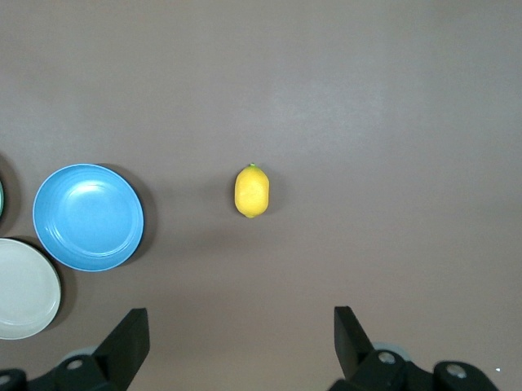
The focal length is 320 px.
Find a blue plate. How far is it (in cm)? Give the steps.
Location: (87, 212)
Edges: (33, 217), (143, 217)
Size in pixels = 143 - 33 = 110 px
Real size ≈ 19.6 cm
Distance = focal length × real size / size in pixels = 320 × 19.6 / 110 = 57.0 cm
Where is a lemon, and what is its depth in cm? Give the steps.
Location: (253, 182)
Edges: (252, 164), (252, 217)
Size in pixels = 217 - 164 = 53 px
Real size ≈ 8.9 cm
Distance = focal length × real size / size in pixels = 320 × 8.9 / 53 = 53.7 cm
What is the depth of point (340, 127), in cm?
55.9
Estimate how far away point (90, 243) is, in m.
0.581
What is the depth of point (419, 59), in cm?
54.1
